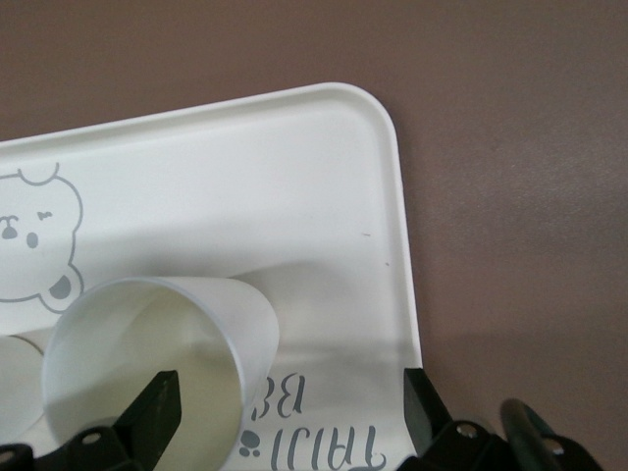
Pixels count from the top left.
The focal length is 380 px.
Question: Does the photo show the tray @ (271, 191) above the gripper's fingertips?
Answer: Yes

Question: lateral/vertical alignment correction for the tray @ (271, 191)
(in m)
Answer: 0.013 metres left and 0.079 metres up

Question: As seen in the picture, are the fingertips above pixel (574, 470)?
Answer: Yes

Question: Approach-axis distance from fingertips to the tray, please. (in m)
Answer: Approximately 0.052 metres

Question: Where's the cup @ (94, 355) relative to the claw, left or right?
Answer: Left

